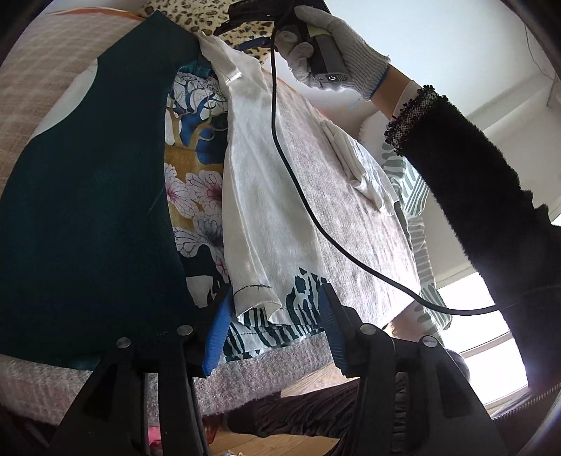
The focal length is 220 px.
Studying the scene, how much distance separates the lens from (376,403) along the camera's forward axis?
0.041 meters

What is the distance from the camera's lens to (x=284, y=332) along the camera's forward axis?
14.4 cm

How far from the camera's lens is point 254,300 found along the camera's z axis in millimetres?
115

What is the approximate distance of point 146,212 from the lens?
0.110 m

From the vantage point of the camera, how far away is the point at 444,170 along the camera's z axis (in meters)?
0.189

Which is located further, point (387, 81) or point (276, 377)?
point (387, 81)

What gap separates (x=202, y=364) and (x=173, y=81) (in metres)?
0.249

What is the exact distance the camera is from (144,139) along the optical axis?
12.7 centimetres

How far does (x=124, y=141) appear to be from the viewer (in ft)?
0.375

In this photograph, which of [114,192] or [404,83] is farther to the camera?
[404,83]

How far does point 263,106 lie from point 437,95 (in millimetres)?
229

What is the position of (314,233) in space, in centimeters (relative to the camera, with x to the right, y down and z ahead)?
(3.9, 0.1, 21.7)

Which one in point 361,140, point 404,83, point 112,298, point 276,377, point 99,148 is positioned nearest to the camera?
point 112,298

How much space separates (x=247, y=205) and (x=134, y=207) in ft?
0.291

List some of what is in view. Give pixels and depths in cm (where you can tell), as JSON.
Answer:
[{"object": "black cable", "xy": [298, 189]}, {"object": "folded white shirt", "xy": [357, 164], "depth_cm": 41.3}, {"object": "pink woven blanket", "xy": [364, 231], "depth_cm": 35.6}]

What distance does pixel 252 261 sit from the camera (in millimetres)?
128

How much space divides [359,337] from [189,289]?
0.094 meters

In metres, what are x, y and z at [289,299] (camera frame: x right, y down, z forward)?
(0.010, 0.050, 0.158)
